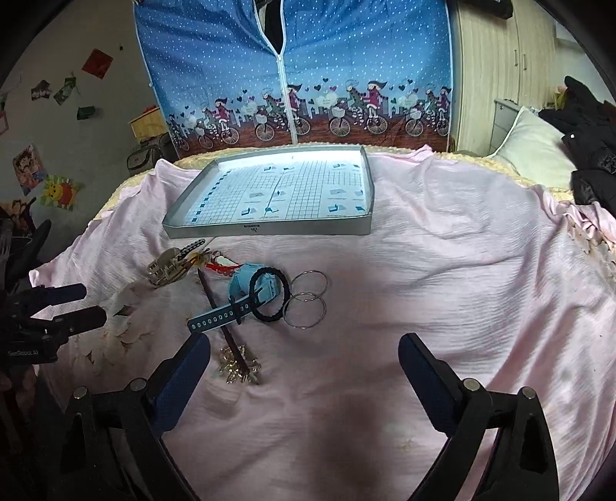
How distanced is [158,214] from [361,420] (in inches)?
19.58

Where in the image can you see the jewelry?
(246, 293)

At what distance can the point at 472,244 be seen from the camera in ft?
0.845

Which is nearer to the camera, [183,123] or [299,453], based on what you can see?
[299,453]

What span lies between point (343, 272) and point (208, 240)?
8.79 inches

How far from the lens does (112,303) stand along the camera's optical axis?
0.232m

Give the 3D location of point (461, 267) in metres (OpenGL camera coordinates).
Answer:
(0.188, 0.002, -0.241)

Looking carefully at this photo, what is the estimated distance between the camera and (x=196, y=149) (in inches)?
44.70

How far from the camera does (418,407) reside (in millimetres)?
147

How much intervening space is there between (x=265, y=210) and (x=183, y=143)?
1.171 m

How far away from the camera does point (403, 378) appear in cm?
16.7

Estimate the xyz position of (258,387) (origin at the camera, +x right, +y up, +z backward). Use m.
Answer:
(-0.039, -0.099, -0.179)

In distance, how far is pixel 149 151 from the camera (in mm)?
1097

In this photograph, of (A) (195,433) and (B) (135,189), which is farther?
(B) (135,189)

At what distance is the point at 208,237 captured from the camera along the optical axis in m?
0.360

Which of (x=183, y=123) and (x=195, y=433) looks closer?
(x=195, y=433)

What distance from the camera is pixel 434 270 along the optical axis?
24.8 centimetres

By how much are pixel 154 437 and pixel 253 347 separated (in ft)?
0.550
